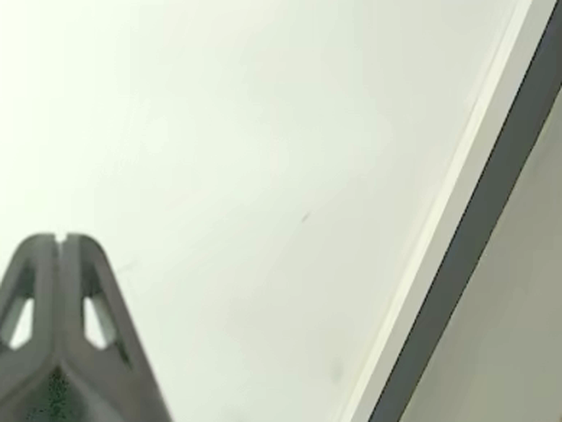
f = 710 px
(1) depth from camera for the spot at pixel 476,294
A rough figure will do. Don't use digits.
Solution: eight hundred four millimetres
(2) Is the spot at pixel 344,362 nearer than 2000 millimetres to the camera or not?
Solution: yes
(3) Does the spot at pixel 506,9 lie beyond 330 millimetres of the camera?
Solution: yes
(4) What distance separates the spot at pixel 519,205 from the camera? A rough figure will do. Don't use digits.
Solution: seven hundred fifty-eight millimetres
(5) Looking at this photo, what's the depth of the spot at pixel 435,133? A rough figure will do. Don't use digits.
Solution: seven hundred nine millimetres
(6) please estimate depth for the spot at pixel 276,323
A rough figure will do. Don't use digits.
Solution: seven hundred seventy-four millimetres
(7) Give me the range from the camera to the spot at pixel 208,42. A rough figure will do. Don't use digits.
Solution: five hundred eighty-nine millimetres
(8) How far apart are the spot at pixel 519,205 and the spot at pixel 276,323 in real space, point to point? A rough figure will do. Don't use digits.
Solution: two hundred fifty-four millimetres
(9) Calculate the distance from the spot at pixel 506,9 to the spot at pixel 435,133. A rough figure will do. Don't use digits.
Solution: one hundred seventeen millimetres
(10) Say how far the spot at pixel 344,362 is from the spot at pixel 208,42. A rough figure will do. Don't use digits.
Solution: four hundred twelve millimetres
